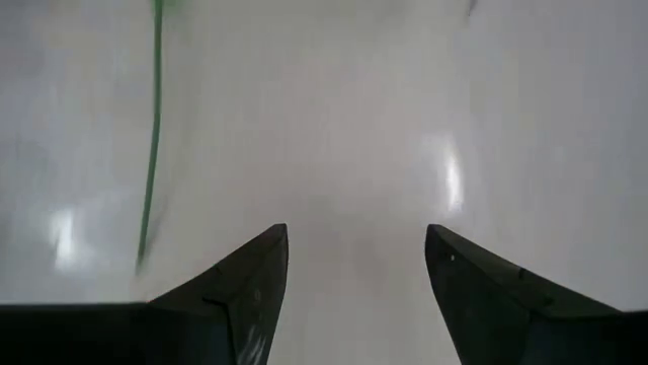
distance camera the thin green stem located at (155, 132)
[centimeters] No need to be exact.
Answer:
25 cm
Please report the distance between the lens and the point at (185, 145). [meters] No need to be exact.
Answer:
0.24 m
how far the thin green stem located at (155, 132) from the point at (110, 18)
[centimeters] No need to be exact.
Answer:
11 cm
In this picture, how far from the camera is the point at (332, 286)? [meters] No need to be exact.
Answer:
0.22 m
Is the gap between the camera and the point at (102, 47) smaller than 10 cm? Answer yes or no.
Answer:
no
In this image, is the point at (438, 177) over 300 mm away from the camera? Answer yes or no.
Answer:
no
